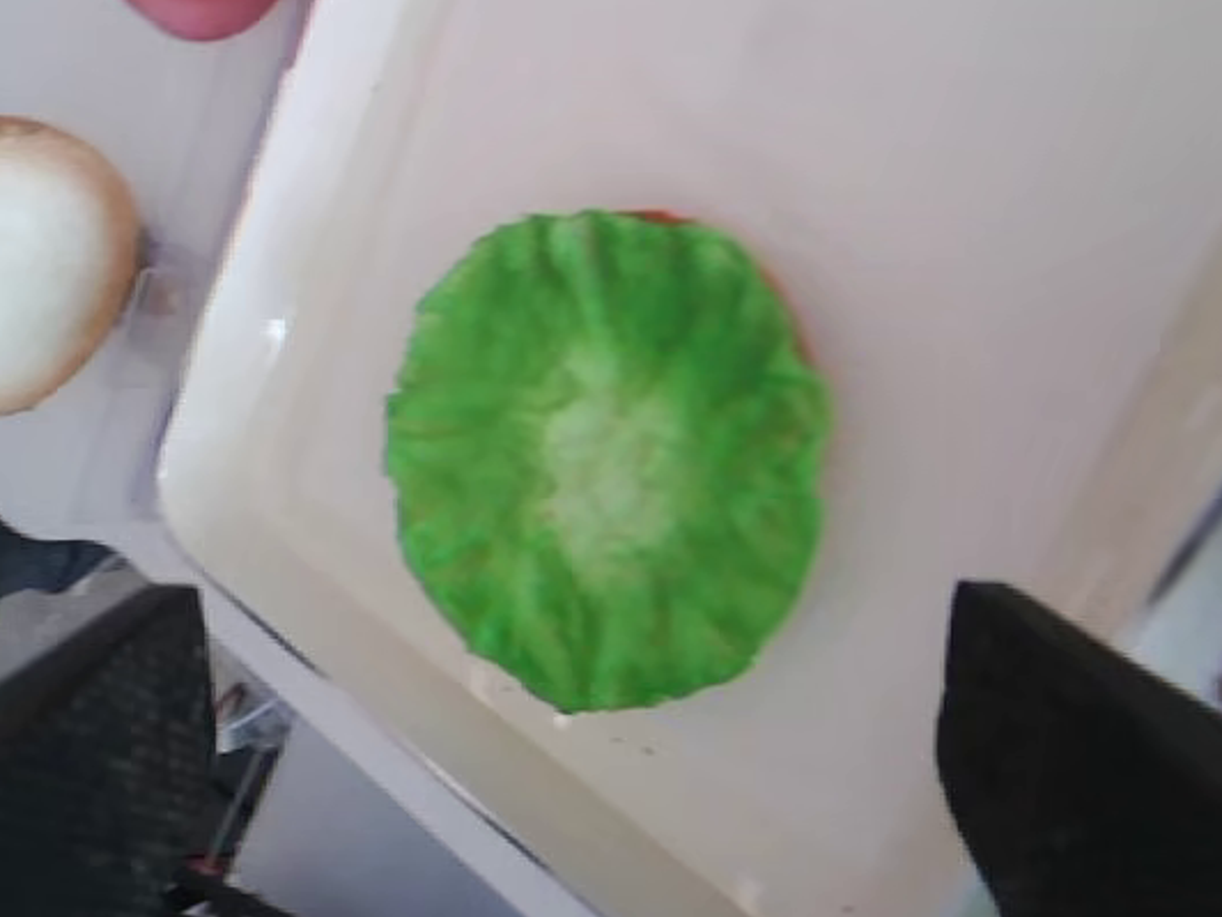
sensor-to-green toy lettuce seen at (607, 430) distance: 262mm
